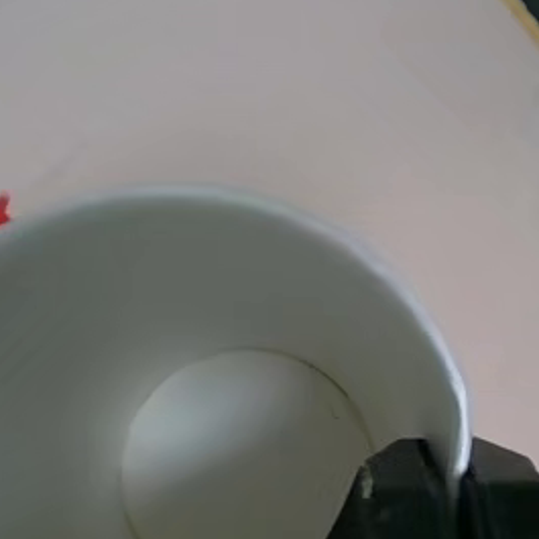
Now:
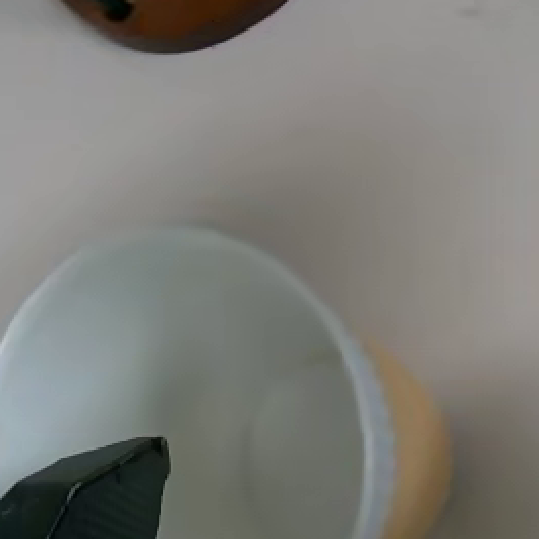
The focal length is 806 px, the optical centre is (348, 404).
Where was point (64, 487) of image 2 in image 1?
on the gripper
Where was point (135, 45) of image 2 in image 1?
out of view
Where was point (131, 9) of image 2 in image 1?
out of view
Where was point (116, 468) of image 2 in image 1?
on the gripper
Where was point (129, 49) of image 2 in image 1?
out of view
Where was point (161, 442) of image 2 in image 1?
on the gripper
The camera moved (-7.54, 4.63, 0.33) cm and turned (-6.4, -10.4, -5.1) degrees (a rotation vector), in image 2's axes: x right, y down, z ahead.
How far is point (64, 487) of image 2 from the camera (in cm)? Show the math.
Match in image 1: it moves with the camera, so can't triangulate
Estimated depth ≈ 7.5 cm
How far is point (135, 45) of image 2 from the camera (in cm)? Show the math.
Match in image 1: out of view, so can't triangulate
Estimated depth ≈ 23.1 cm
